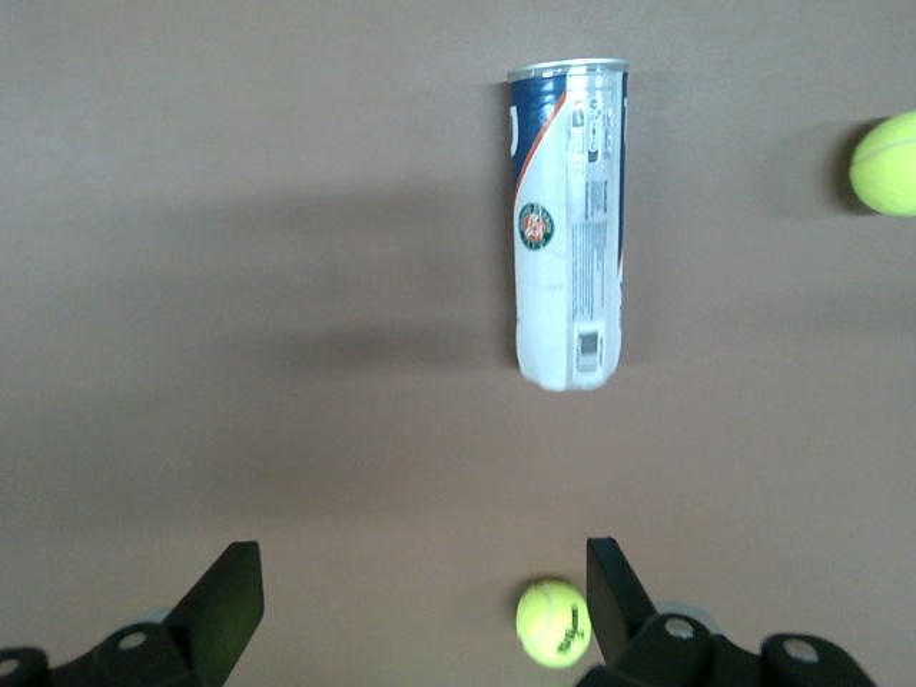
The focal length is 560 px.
### State the lateral offset of the can at <567, 106> with respect to the gripper tips. In cm, please. Use signs: + is right.
7.4

### pointing at the ball at <882, 168>: required horizontal and vertical move
In cm, please. Positive means right and down.
[28.2, -15.1]

### How far forward until the jaws are level with the can at <567, 106>? In cm, please.
17.7

### I'd like to know the vertical offset, gripper frame, from my fingers' line to the can at <567, 106>. In cm, please. Count down as positive.
-17.9

### How far into the scene is the ball at <882, 168>, counting from the camera? In cm, please.
35.1

